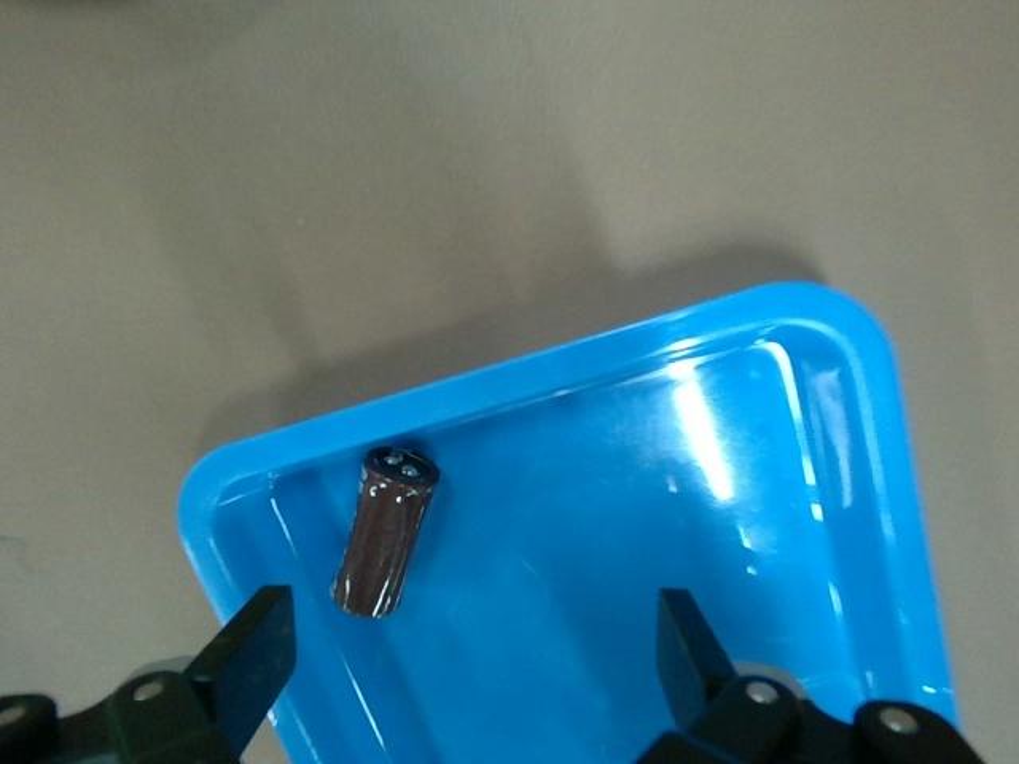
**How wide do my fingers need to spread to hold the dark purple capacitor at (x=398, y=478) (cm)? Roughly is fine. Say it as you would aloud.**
Two centimetres

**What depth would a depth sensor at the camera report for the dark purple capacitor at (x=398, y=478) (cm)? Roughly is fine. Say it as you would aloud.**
Twenty-two centimetres

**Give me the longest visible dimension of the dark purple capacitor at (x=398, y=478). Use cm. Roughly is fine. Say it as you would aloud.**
Six centimetres

